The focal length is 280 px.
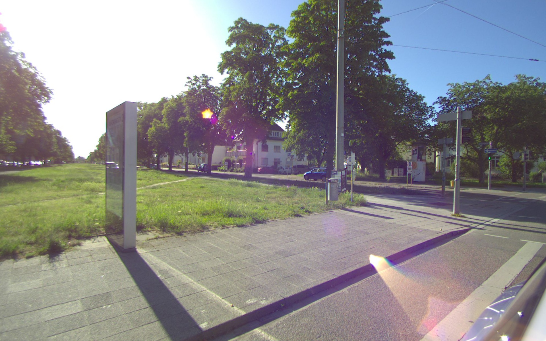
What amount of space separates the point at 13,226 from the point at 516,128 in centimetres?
3058

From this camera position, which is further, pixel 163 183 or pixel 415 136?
pixel 415 136

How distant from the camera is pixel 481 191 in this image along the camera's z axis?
1835 centimetres

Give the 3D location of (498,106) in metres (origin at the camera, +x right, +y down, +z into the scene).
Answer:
(19.23, -4.86, 23.63)

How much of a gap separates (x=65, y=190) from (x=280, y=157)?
51.9 metres

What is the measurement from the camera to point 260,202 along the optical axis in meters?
10.2

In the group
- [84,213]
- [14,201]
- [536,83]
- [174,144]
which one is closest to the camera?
[84,213]

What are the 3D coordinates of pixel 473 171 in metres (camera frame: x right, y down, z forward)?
(31.24, 0.61, 43.29)

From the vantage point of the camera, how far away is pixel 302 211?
8.51m

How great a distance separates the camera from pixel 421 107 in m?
32.3

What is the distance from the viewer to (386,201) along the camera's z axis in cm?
1136

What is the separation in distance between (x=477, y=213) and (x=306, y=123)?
9672mm

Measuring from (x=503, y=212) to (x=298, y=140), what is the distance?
101 feet

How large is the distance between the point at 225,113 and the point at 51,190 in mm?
14626

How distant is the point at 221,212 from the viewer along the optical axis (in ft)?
25.6

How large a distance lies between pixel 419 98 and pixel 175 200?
32674mm

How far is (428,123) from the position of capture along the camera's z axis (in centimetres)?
3166

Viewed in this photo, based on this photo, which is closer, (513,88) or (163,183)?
(163,183)

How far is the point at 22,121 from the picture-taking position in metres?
30.2

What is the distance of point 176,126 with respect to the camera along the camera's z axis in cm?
4368

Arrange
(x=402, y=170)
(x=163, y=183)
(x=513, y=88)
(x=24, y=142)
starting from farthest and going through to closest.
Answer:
(x=24, y=142) → (x=402, y=170) → (x=513, y=88) → (x=163, y=183)

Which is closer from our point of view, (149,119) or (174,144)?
(174,144)

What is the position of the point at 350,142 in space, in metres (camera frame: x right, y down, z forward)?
(9.51, -2.74, 33.03)
